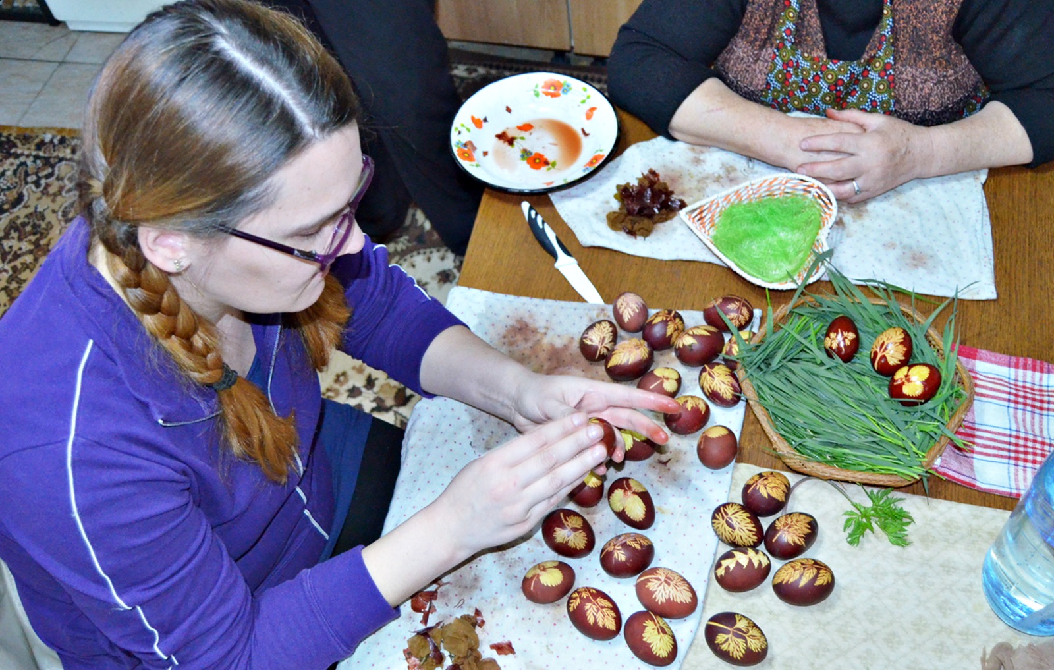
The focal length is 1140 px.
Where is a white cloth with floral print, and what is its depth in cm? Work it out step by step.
Location: (860, 232)
Opposite edges: (551, 194), (990, 244)
Size in pixels = √((990 − 551)² + (244 − 194)²) = 442 px
Real size ≈ 44.3 cm
Distance = focal length × real size / size in pixels = 1140 × 44.3 / 442 = 114.3 cm
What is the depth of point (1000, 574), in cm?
90.1
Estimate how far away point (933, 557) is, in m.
0.935
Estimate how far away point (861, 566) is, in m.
0.938
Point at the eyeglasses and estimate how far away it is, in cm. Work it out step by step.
Location: (337, 230)
Opposite edges: (275, 250), (372, 178)
Size in pixels = √((372 − 275)² + (250 − 178)²) = 121 px
Real size ≈ 9.6 cm
Distance = focal length × real size / size in pixels = 1140 × 9.6 / 121 = 90.4 cm
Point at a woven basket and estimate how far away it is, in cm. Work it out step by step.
Location: (844, 473)
Opposite edges: (758, 420), (973, 402)
Size in pixels = √((973 − 758)² + (420 − 402)²) = 216 px
Real size ≈ 18.6 cm
Distance = focal length × real size / size in pixels = 1140 × 18.6 / 216 = 98.2 cm
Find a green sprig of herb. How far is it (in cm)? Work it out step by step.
Location: (878, 517)
Opposite edges: (846, 518), (913, 518)
Size in pixels = 913 − 846 = 67 px
Real size ≈ 5.6 cm
Distance = focal length × real size / size in pixels = 1140 × 5.6 / 67 = 95.3 cm
